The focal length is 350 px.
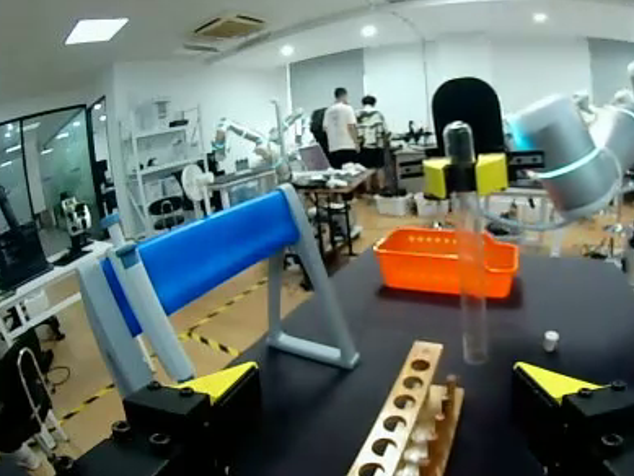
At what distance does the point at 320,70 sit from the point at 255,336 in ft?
17.221

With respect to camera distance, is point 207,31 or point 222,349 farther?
point 207,31

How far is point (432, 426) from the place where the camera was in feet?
0.986

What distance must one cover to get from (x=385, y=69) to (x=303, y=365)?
566.6 centimetres

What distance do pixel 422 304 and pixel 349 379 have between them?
244 millimetres

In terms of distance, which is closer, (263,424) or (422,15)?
(263,424)

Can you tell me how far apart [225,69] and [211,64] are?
0.338 meters

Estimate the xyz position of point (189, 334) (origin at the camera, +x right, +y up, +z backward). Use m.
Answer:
(-0.829, -0.602, -2.051)

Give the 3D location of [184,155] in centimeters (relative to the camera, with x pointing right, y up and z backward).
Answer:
(-197.1, 118.1, -473.4)

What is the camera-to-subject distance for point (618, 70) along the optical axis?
3.171 metres

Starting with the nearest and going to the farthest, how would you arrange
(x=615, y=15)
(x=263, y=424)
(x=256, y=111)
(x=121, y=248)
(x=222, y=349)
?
(x=121, y=248), (x=263, y=424), (x=222, y=349), (x=615, y=15), (x=256, y=111)

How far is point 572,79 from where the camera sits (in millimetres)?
3643

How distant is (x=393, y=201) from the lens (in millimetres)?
3972

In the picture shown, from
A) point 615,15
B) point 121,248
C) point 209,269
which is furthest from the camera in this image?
point 615,15

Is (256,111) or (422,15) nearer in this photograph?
(422,15)

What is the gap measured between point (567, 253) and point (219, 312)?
2805 mm

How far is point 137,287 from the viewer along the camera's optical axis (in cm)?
24.9

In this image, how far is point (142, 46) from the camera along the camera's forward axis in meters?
3.461

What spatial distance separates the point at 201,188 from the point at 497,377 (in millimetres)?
2979

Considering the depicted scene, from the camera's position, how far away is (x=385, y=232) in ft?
11.549

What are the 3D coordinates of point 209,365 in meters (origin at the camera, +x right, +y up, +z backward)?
(-0.607, -0.680, -1.735)

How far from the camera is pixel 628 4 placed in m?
1.850

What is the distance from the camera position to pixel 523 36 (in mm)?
3835
